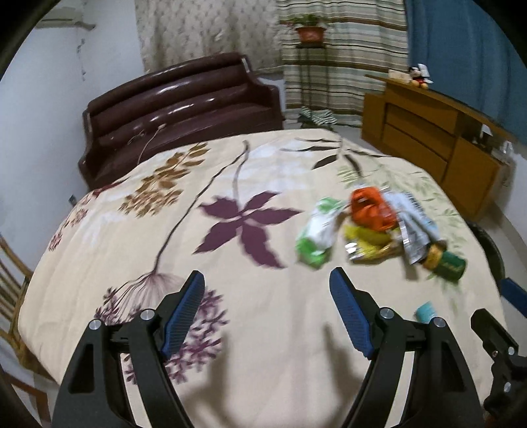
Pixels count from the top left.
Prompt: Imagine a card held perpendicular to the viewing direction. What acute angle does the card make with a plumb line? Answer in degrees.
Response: 42

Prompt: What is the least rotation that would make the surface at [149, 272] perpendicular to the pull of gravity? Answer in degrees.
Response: 0

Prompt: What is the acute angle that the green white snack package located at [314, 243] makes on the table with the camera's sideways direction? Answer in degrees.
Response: 58

